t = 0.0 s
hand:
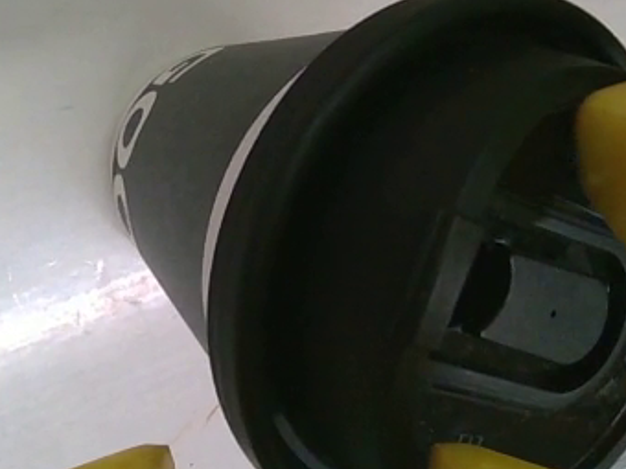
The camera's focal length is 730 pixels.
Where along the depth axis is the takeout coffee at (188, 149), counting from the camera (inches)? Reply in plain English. Depth: 5.0in.
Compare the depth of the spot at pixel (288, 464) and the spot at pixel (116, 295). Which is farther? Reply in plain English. The spot at pixel (116, 295) is deeper.
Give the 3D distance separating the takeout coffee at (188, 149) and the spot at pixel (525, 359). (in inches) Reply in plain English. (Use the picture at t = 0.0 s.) I'd say 2.6in.
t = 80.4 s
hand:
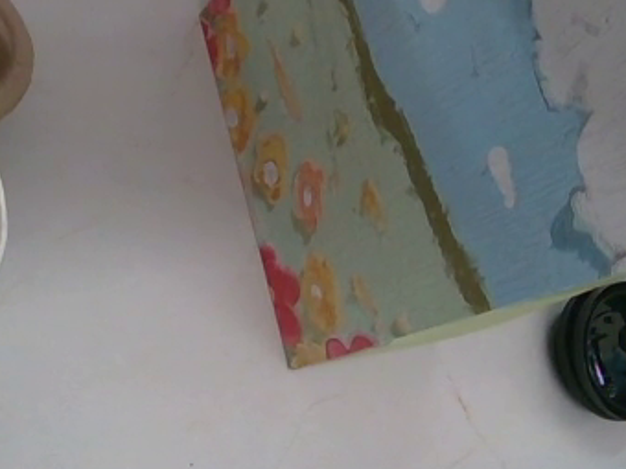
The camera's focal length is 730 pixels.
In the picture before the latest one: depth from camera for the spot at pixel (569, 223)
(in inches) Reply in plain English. Depth: 3.8in.
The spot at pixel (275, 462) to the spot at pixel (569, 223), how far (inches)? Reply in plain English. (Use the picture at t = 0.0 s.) Close to 2.0in.
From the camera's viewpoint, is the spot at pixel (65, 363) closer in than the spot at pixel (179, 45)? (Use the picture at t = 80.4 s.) Yep
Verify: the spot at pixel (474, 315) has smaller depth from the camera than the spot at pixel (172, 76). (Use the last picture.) Yep
